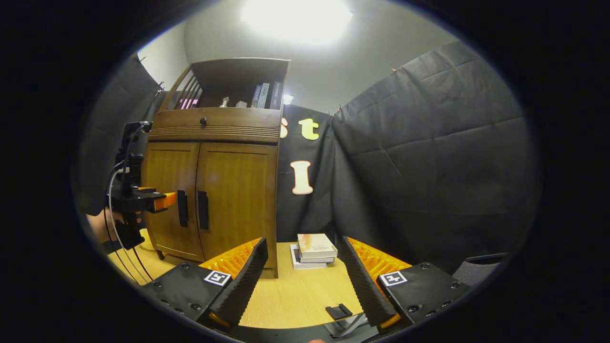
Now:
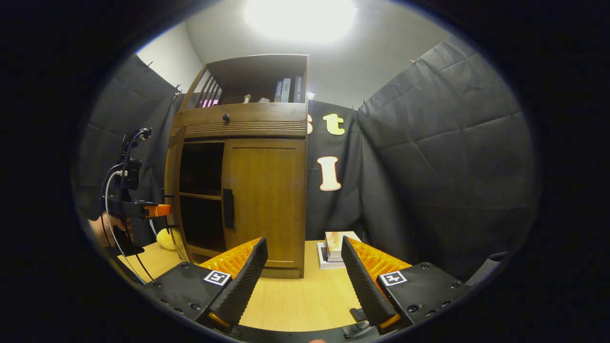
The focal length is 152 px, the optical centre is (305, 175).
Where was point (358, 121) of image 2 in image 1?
[332, 127]
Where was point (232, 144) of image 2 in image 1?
[208, 147]
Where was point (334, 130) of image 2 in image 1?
[309, 135]
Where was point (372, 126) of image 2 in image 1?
[346, 132]
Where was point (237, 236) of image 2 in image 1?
[211, 237]
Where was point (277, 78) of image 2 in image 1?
[257, 82]
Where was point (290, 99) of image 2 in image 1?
[267, 104]
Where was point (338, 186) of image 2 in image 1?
[310, 189]
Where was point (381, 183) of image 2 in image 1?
[352, 188]
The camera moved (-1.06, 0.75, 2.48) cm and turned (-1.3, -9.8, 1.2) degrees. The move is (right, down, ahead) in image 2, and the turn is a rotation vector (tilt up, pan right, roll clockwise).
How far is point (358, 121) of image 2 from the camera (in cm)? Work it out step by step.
Same point in image 1: (332, 127)
Lens distortion: too large to triangulate
Estimated depth ≈ 130.0 cm
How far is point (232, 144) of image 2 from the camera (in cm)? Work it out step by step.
Same point in image 1: (208, 147)
Lens distortion: too large to triangulate
Estimated depth ≈ 44.8 cm
